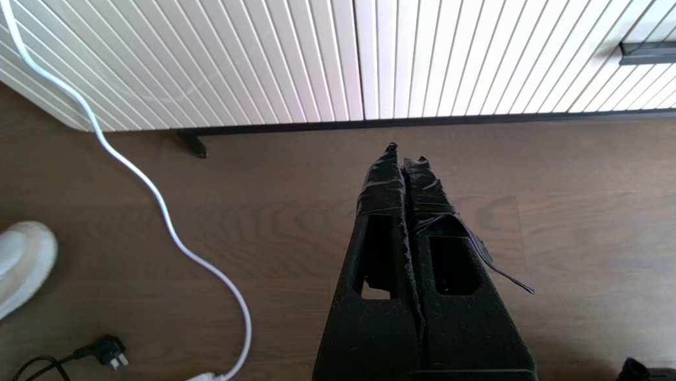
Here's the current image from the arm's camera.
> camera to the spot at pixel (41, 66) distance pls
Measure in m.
Approximately 0.530 m
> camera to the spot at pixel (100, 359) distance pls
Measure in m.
Approximately 0.670 m
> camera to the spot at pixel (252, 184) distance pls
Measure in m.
Approximately 0.774 m
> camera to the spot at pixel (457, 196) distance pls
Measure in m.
Approximately 0.734 m
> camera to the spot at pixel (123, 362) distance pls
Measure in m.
Approximately 0.682 m
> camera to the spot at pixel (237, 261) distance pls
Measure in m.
Approximately 0.724 m
